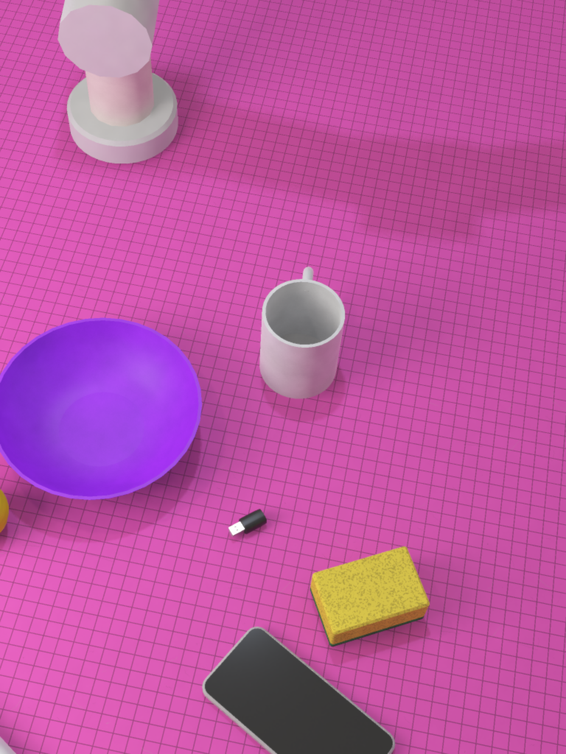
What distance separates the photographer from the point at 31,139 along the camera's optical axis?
123.2 centimetres

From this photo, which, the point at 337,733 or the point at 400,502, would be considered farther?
the point at 400,502

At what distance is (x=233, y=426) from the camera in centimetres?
105.6

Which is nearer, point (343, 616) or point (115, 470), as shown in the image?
point (343, 616)

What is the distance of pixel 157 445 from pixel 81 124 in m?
0.388

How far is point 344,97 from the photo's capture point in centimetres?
128.6

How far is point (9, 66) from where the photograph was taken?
1.288 meters

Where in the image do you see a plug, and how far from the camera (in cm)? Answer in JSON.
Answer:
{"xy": [248, 523], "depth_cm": 99.0}

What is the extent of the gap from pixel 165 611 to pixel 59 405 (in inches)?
8.94

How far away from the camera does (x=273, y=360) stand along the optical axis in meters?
1.035

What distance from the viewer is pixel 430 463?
104.4 cm

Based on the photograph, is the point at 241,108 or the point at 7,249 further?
the point at 241,108

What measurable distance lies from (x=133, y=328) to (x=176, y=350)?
0.049 meters

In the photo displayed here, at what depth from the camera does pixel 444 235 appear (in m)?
1.187

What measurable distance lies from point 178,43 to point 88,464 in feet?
1.846

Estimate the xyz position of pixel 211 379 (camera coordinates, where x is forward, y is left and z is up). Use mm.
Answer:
(1081, 70, -2)

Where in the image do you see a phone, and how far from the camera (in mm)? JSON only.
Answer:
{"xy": [290, 702], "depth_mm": 915}

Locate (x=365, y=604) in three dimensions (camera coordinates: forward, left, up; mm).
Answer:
(933, -69, -190)

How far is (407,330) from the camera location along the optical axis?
1121 mm
